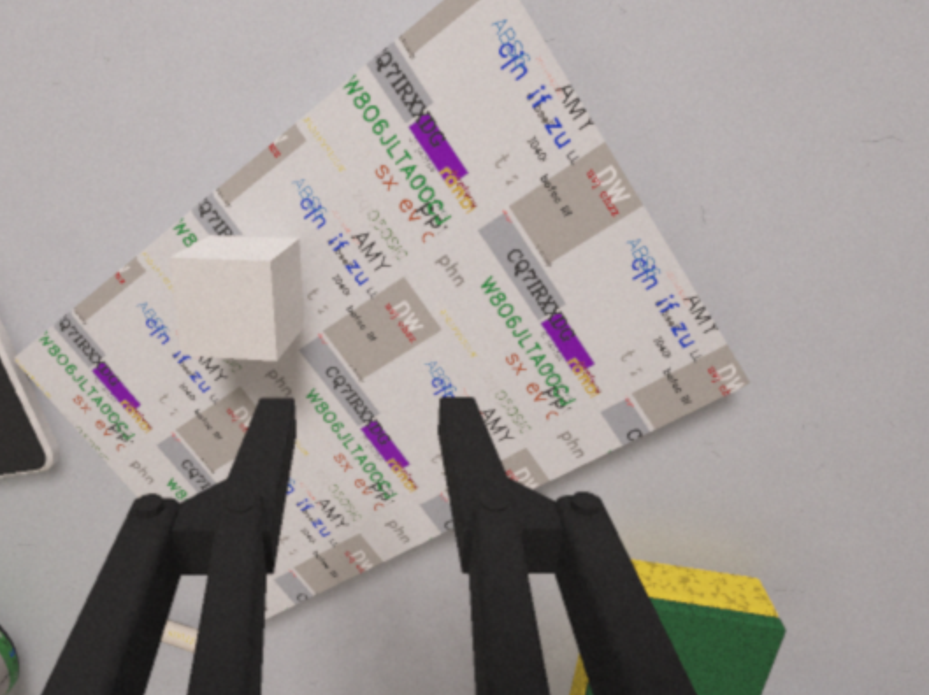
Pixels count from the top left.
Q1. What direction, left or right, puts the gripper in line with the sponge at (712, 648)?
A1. right

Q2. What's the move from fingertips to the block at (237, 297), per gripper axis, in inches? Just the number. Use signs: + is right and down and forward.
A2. -1.5, -0.1, 2.5

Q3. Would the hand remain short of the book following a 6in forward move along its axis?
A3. No

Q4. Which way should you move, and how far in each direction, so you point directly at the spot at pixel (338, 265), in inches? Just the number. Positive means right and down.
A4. -0.4, -0.1

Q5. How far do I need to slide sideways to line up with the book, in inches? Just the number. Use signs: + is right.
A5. 0.5

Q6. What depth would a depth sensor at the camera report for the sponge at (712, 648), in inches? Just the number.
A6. 9.4

